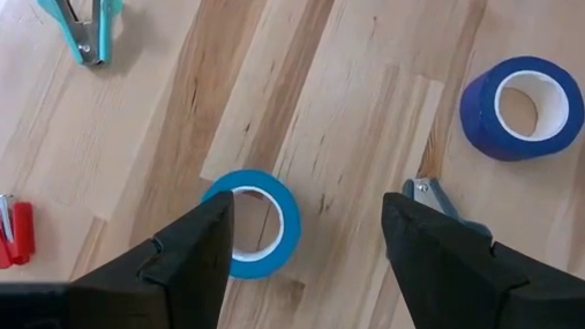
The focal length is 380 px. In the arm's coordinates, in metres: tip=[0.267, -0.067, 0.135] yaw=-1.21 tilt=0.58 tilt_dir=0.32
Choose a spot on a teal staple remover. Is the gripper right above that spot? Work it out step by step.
Teal staple remover: pixel (87, 34)
Where the gripper would land: (290, 227)
Gap right in the picture ≈ -0.133 m
Gap up in the picture ≈ 0.127 m
Picture right, in the arm's axes = (cos(yaw), sin(yaw)) = (cos(-1.21), sin(-1.21)) = (0.353, -0.936)
Picture up, in the arm's axes = (-sin(yaw), cos(yaw)) = (0.936, 0.353)
Move = gap right × picture right + gap up × picture up = -0.133 × (0.353, -0.936) + 0.127 × (0.936, 0.353) = (0.072, 0.169) m
New position = tip + move = (0.267, -0.067) + (0.072, 0.169) = (0.339, 0.102) m
Distance to move = √(0.072² + 0.169²) = 0.184 m
Lined up (within 0.02 m)? 0.184 ≥ 0.02, so no
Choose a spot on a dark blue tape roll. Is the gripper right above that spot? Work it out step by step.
Dark blue tape roll: pixel (502, 146)
Where the gripper would land: (290, 227)
Gap right in the picture ≈ 0.126 m
Gap up in the picture ≈ 0.046 m
Picture right, in the arm's axes = (cos(yaw), sin(yaw)) = (cos(-1.21), sin(-1.21)) = (0.353, -0.936)
Picture up, in the arm's axes = (-sin(yaw), cos(yaw)) = (0.936, 0.353)
Move = gap right × picture right + gap up × picture up = 0.126 × (0.353, -0.936) + 0.046 × (0.936, 0.353) = (0.088, -0.102) m
New position = tip + move = (0.267, -0.067) + (0.088, -0.102) = (0.355, -0.169) m
Distance to move = √(0.088² + (-0.102)²) = 0.135 m
Lined up (within 0.02 m)? 0.135 ≥ 0.02, so no
